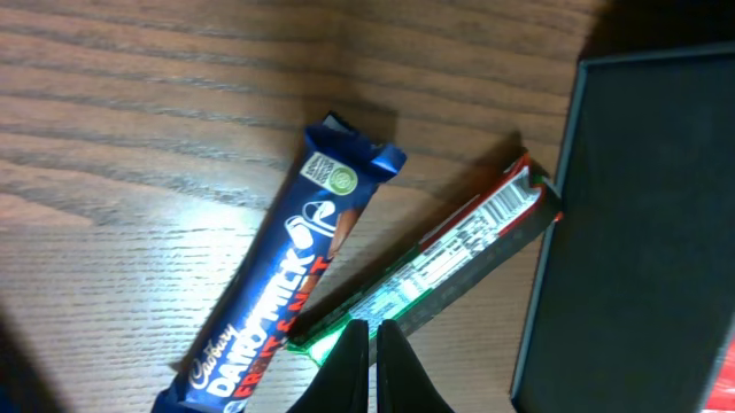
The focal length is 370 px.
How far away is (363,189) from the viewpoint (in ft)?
0.454

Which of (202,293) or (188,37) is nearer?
(188,37)

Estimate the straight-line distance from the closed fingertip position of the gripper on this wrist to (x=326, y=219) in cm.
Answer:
5.3

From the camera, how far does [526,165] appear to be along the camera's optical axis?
0.152 meters

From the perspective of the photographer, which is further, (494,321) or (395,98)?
(494,321)

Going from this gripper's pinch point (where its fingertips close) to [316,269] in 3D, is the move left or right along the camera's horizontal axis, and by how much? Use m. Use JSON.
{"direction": "left", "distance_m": 0.020}

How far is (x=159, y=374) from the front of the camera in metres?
0.167

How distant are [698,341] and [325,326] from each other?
129 mm

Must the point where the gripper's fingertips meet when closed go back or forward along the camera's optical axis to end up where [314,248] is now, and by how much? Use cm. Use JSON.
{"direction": "forward", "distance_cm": 4.5}

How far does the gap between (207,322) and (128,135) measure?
0.084 metres

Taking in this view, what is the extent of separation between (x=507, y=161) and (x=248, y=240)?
11.6 centimetres

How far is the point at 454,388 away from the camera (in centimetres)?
20.2

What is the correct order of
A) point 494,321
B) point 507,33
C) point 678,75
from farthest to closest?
point 494,321
point 507,33
point 678,75

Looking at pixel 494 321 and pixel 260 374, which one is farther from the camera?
pixel 494 321

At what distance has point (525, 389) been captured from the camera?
8.01 inches

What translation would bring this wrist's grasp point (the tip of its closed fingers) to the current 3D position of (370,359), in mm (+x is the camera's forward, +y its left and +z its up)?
(67, -1, -33)

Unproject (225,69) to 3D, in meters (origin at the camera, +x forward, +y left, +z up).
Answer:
(0.133, 0.052, 0.049)

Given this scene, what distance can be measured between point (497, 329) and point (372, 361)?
0.072m

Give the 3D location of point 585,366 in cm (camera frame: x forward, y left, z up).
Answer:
(15.9, -9.3, -6.9)

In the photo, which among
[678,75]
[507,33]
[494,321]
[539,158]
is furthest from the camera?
[494,321]

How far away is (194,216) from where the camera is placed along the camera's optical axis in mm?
147

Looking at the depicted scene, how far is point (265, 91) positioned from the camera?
13.7 cm

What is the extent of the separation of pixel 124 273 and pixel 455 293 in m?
0.136

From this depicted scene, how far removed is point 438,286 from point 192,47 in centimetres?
12.8

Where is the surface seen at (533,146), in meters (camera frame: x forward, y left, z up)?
(0.164, -0.072, 0.027)

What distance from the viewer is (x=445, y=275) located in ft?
0.502

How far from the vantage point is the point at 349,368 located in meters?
0.067
